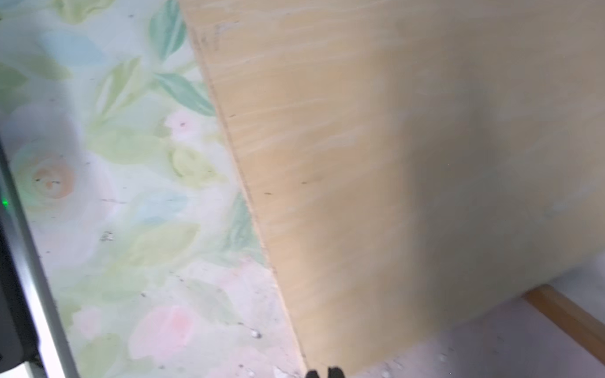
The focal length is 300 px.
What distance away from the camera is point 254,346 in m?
0.210

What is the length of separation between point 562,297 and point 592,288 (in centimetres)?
5.1

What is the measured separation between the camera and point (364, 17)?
23.0cm

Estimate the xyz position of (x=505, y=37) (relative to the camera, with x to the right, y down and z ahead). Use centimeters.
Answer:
(16.9, -11.7, 24.8)

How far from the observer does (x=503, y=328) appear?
0.234 metres

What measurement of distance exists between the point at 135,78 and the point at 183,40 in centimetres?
4.2

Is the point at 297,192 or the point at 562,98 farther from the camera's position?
the point at 562,98

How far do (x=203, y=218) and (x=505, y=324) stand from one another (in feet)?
0.845

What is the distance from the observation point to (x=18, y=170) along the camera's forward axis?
205 mm

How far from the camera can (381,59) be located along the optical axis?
22.8cm

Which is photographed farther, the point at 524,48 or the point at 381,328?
the point at 524,48

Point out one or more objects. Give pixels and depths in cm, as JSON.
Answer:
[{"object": "flat board", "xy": [439, 121], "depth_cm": 23.0}]

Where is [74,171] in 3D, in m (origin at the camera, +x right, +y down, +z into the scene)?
(-0.152, -0.010, 0.209)

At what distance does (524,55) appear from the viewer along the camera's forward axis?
9.72 inches

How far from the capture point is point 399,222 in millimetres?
217

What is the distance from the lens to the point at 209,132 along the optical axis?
221mm

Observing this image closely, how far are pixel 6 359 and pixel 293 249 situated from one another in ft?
0.609

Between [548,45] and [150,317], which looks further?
[548,45]
